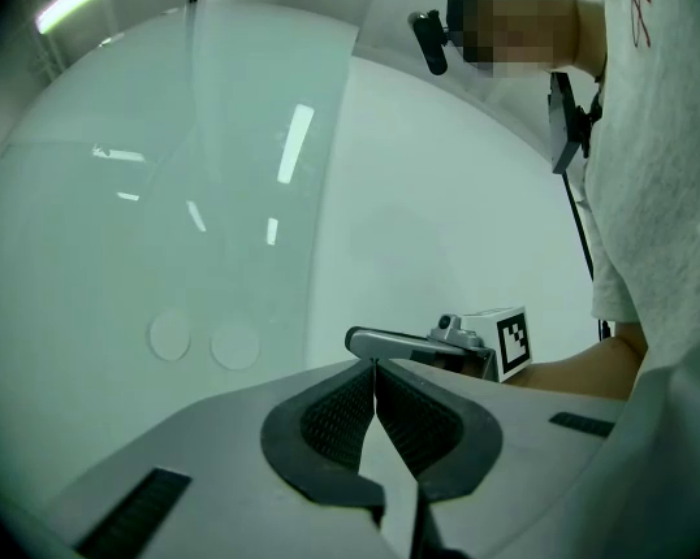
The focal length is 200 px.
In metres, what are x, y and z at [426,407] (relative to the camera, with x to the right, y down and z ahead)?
(0.029, 0.052, 0.068)

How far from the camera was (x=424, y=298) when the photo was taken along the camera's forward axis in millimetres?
468

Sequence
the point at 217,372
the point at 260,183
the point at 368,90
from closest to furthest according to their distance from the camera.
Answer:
the point at 217,372, the point at 260,183, the point at 368,90

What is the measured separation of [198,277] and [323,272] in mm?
276

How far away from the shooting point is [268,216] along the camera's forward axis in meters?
0.443

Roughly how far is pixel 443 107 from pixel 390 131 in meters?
0.481

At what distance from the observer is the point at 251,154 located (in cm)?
46.9

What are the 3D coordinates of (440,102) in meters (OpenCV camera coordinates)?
(0.450, -0.927, 0.723)

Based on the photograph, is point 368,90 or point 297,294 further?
point 368,90

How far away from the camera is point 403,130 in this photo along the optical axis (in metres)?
0.601

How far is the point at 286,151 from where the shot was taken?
494mm

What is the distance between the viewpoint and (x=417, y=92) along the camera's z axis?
0.705m

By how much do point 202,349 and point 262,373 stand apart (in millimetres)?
134

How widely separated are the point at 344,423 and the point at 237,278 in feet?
1.320

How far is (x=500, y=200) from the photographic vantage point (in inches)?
23.69

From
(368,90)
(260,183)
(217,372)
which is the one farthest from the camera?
(368,90)

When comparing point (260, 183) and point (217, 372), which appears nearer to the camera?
point (217, 372)

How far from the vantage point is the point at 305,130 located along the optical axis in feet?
1.725

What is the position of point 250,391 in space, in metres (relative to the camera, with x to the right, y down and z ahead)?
(-0.042, 0.046, 0.073)

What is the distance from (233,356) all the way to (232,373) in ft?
0.116

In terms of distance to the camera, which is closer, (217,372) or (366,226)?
(217,372)

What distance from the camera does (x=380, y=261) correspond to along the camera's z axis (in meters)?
0.470

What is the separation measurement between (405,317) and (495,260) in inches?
14.75
